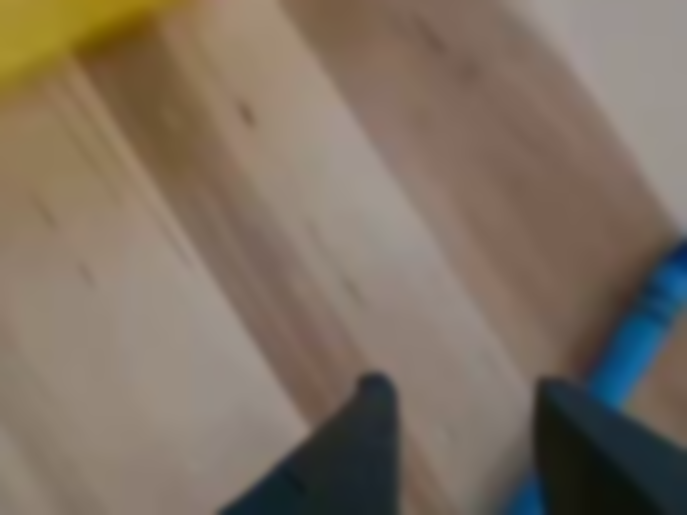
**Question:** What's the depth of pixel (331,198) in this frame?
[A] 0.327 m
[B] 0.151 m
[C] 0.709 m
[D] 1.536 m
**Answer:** [B]

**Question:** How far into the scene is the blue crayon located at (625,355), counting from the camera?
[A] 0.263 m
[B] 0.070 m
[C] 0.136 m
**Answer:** [C]

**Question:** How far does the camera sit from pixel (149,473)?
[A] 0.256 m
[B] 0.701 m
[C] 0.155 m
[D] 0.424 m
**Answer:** [C]

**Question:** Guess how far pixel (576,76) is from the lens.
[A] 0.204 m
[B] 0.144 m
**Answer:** [B]

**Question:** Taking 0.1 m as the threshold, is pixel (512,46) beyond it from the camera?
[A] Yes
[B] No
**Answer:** [A]

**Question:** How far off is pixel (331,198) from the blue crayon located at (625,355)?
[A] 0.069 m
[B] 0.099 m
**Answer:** [A]

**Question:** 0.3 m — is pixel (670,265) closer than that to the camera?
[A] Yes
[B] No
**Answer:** [A]

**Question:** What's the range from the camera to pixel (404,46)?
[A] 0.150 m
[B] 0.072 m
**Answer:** [A]

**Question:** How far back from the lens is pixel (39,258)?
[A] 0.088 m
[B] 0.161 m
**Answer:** [B]

